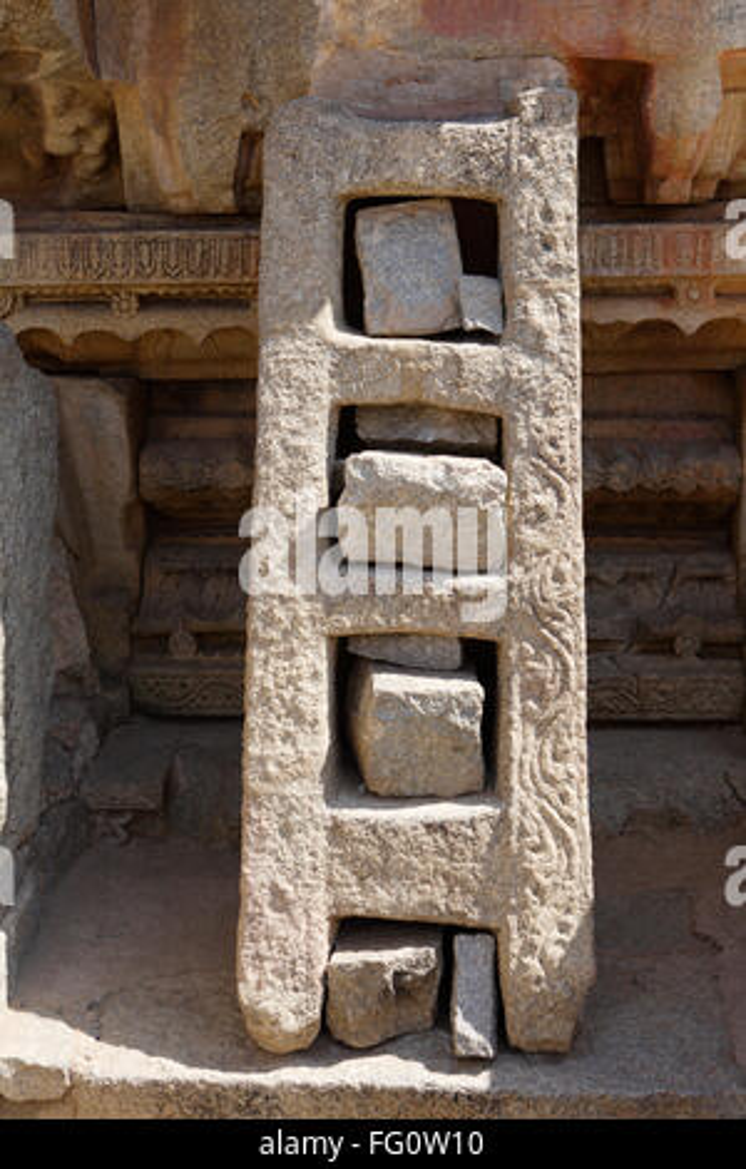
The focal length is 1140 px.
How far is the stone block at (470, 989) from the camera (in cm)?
220.7
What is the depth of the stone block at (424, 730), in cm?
226.6
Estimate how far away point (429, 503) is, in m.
2.28
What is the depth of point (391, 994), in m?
2.22
